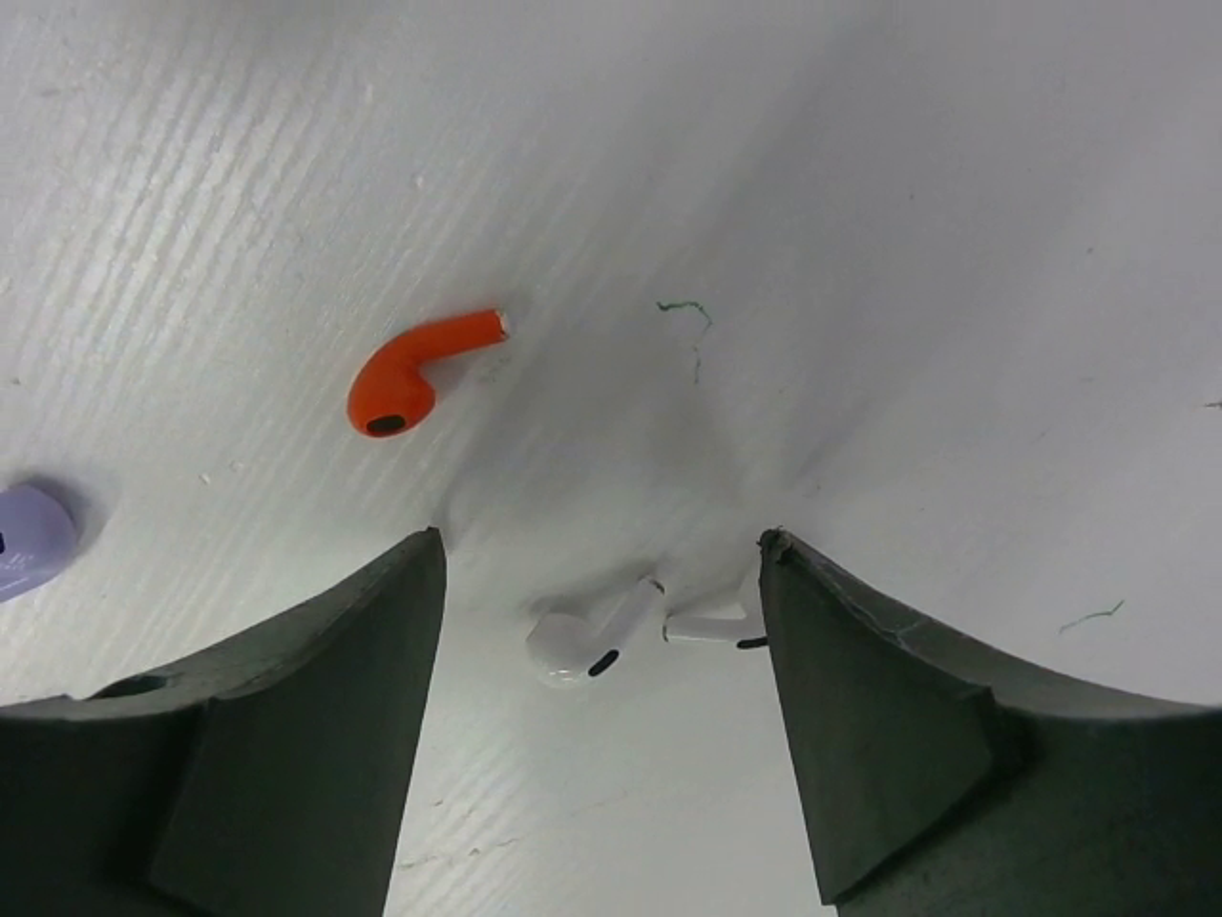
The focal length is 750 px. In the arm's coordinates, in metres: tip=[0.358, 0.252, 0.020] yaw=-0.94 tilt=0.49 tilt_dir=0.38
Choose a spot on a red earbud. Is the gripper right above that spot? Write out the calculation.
Red earbud: at (392, 396)
Going straight down, the gripper lands at: (596, 524)
Offset right in the image ≈ -0.037 m
Offset up in the image ≈ 0.034 m
Image right, in the arm's axes = (cos(yaw), sin(yaw)) = (cos(-0.94), sin(-0.94)) = (0.590, -0.808)
Image up, in the arm's axes = (-sin(yaw), cos(yaw)) = (0.808, 0.590)
Move = offset right * image right + offset up * image up = -0.037 * (0.590, -0.808) + 0.034 * (0.808, 0.590) = (0.006, 0.050) m
Goal = tip + move = (0.358, 0.252) + (0.006, 0.050) = (0.364, 0.302) m
Distance to move = sqrt(0.006^2 + 0.050^2) = 0.050 m
Lined up (within 0.02 m)? 0.050 >= 0.02, so no
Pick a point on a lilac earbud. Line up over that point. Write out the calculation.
Lilac earbud: at (35, 526)
Going straight down, the gripper lands at: (596, 524)
Offset right in the image ≈ -0.104 m
Offset up in the image ≈ 0.010 m
Image right, in the arm's axes = (cos(yaw), sin(yaw)) = (cos(-0.94), sin(-0.94)) = (0.590, -0.808)
Image up, in the arm's axes = (-sin(yaw), cos(yaw)) = (0.808, 0.590)
Move = offset right * image right + offset up * image up = -0.104 * (0.590, -0.808) + 0.010 * (0.808, 0.590) = (-0.053, 0.090) m
Goal = tip + move = (0.358, 0.252) + (-0.053, 0.090) = (0.305, 0.342) m
Distance to move = sqrt((-0.053)^2 + 0.090^2) = 0.104 m
Already lined up (within 0.02 m)? 0.104 >= 0.02, so no
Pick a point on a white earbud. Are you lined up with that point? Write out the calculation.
White earbud: at (569, 654)
Going straight down, the gripper lands at: (596, 524)
Offset right in the image ≈ -0.007 m
Offset up in the image ≈ -0.027 m
Image right, in the arm's axes = (cos(yaw), sin(yaw)) = (cos(-0.94), sin(-0.94)) = (0.590, -0.808)
Image up, in the arm's axes = (-sin(yaw), cos(yaw)) = (0.808, 0.590)
Move = offset right * image right + offset up * image up = -0.007 * (0.590, -0.808) + (-0.027) * (0.808, 0.590) = (-0.026, -0.010) m
Goal = tip + move = (0.358, 0.252) + (-0.026, -0.010) = (0.332, 0.242) m
Distance to move = sqrt((-0.026)^2 + (-0.010)^2) = 0.028 m
Lined up (within 0.02 m)? 0.028 >= 0.02, so no
